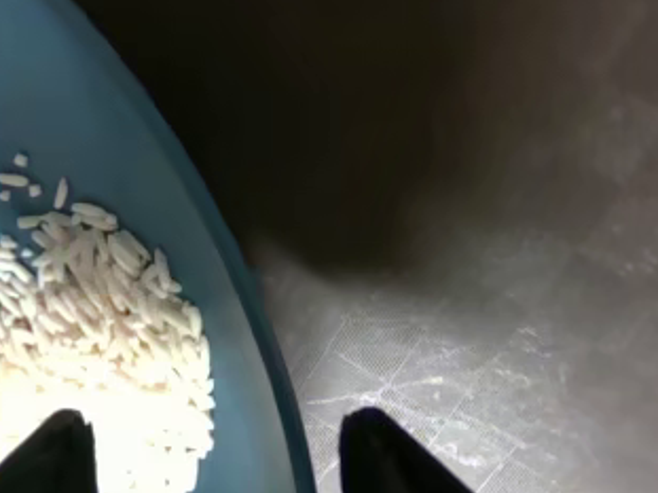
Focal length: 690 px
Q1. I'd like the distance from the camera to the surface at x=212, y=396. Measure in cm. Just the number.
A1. 12.3

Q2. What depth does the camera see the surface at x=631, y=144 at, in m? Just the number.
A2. 0.119

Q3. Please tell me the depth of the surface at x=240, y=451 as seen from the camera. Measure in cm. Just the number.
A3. 12.4

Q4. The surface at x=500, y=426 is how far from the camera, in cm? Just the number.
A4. 13.2

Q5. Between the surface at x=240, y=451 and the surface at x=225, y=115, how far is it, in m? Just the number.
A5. 0.060

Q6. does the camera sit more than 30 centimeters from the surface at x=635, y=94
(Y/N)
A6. N

